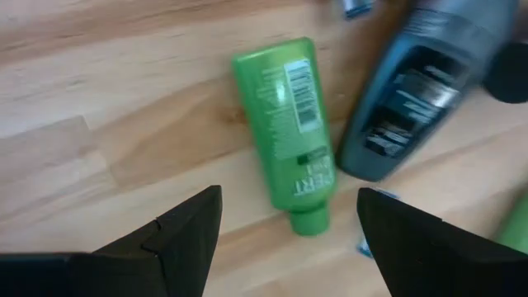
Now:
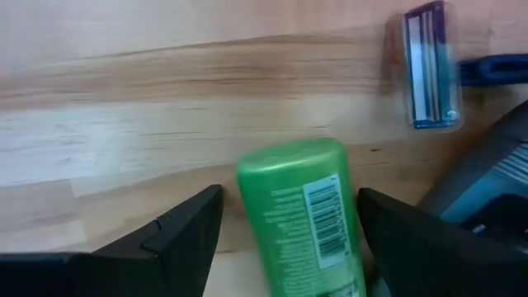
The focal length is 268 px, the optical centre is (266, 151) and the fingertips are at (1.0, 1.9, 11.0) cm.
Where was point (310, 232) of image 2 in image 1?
[291, 103]
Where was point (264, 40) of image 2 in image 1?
out of view
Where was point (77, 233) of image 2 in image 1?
[98, 161]
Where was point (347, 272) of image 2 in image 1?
[320, 138]
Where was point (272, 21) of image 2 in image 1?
out of view
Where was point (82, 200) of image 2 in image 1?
[97, 132]
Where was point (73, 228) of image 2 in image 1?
[93, 158]
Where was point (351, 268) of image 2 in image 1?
[322, 135]
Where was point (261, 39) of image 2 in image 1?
out of view
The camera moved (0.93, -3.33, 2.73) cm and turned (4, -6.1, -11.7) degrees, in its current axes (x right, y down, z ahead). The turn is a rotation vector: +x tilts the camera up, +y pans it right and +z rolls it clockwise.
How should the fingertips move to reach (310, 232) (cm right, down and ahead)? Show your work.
In image 1: (291, 103)
Lens distortion: small
Without the rotation = (291, 103) rotated by (-4, 6.1, 11.7) degrees = (327, 130)
Shift in y = 130 - 232 = -102 px
Pixels from centre = 130 - 151 = -21 px
Depth = (focal length * move down - pixels from centre * move ahead) / shift = (268 * (-3.33) - (-21) * 2.73) / (-102) = (-892.44 - (-57.33)) / (-102) = -835.11 / (-102) = 8.2 cm
Right of the camera = (x - centre x) * depth / focal length = (310 - 266) * 8.2 / 268 = 1.3 cm
Down from the camera = (y - centre y) * depth / focal length = (232 - 151) * 8.2 / 268 = 2.5 cm
From the fingertips = (right, down, depth) - fingertips = (1.3, 2.5, 8.2) - (1.0, 1.9, 11.0) = (0.3, 0.6, -2.8) cm
Between the fingers? maybe
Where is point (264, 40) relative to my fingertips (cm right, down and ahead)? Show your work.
In image 1: out of view, so can't triangulate
Depth by eye ≈ 9.3 cm
Right of the camera = (x - centre x) * depth / focal length = (264 - 266) * 9.3 / 268 = -0.1 cm
Down from the camera = (y - centre y) * depth / focal length = (40 - 151) * 9.3 / 268 = -3.9 cm
From the fingertips = (right, down, depth) - fingertips = (-0.1, -3.9, 9.3) - (1.0, 1.9, 11.0) = (-1.1, -5.8, -1.7) cm
Between the fingers? no
